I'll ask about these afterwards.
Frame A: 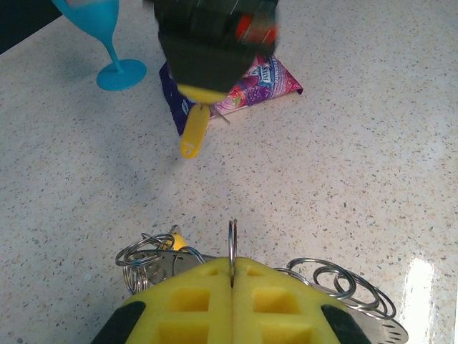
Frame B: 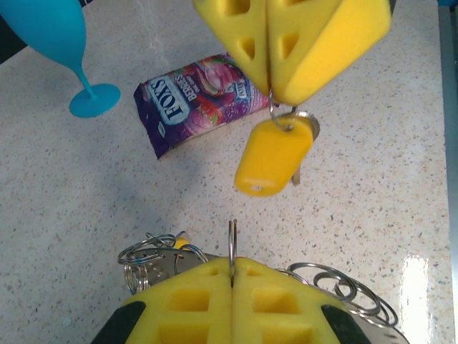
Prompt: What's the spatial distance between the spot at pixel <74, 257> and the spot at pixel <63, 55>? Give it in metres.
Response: 0.23

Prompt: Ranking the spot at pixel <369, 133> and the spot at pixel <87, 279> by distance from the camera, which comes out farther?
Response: spot at pixel <369, 133>

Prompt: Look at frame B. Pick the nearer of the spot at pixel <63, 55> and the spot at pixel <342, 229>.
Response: spot at pixel <342, 229>

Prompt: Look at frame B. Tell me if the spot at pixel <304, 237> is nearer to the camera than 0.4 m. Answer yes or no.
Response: yes

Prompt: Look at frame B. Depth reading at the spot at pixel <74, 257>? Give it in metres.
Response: 0.26

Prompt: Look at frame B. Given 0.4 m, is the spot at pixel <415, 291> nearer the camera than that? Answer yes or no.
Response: yes

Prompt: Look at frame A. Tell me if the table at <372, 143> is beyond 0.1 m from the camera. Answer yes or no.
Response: yes

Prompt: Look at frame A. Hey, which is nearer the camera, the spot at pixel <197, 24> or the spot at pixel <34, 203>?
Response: spot at pixel <197, 24>

